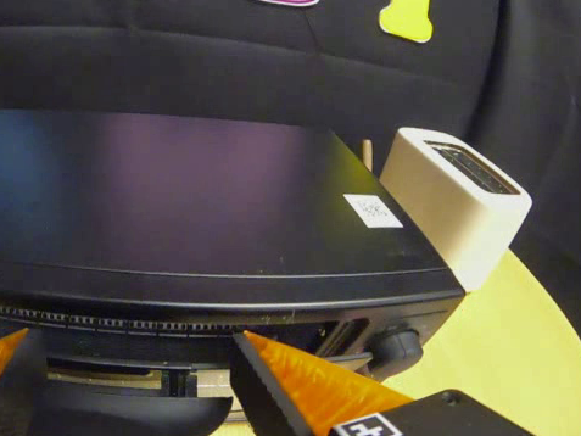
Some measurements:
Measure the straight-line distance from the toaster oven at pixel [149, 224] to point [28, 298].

approx 7.6 cm

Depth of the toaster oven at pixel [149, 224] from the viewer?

It's roughly 19.2 cm from the lens.

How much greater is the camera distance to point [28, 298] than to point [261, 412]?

Around 2.0 cm, I think.

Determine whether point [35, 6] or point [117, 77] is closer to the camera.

Looks like point [35, 6].

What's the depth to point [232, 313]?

16.3 cm, roughly.

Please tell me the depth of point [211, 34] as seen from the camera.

Its depth is about 57.9 cm.

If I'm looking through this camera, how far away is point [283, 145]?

Maybe 31.6 cm.

